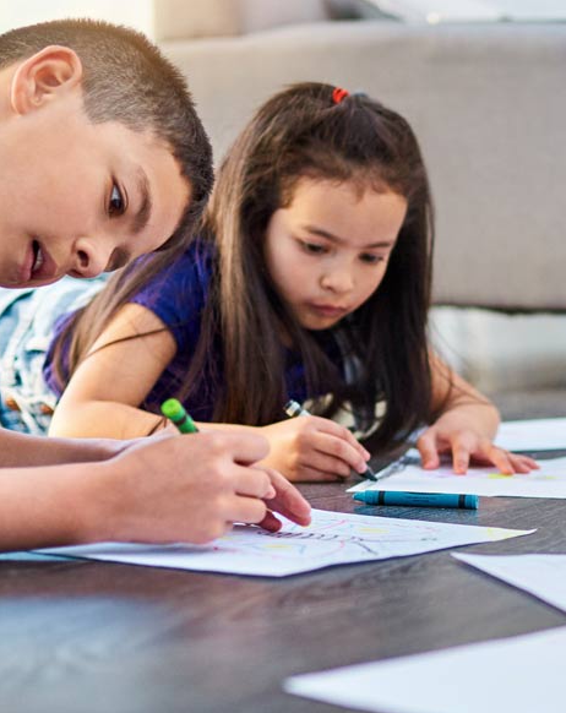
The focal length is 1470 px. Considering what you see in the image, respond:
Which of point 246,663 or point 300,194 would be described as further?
point 300,194

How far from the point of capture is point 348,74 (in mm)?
2625

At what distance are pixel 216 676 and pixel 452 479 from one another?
0.75m

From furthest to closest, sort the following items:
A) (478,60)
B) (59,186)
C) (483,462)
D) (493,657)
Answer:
(478,60)
(483,462)
(59,186)
(493,657)

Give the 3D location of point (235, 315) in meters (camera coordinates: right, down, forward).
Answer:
(-0.05, -0.04, 1.54)

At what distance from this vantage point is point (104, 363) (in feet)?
4.93

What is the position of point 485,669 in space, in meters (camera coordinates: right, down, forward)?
(0.09, 0.13, 0.64)

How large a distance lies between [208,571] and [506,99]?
6.16 feet

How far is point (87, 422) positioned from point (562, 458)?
0.49 metres

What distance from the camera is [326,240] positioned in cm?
156

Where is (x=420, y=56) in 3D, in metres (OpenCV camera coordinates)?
(0.24, -0.53, 2.60)

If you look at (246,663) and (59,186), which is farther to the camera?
(59,186)

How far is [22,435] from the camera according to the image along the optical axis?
1116 millimetres

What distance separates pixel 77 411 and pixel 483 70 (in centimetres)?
137

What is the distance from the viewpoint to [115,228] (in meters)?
1.01

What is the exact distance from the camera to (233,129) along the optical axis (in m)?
2.60

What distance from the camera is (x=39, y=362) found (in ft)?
5.90

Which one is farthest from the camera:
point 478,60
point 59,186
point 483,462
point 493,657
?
point 478,60

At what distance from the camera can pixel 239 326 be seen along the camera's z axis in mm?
1543

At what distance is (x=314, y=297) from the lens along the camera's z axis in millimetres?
1572

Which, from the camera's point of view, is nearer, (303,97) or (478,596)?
(478,596)

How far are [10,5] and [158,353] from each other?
2164mm

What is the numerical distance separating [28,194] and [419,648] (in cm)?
44
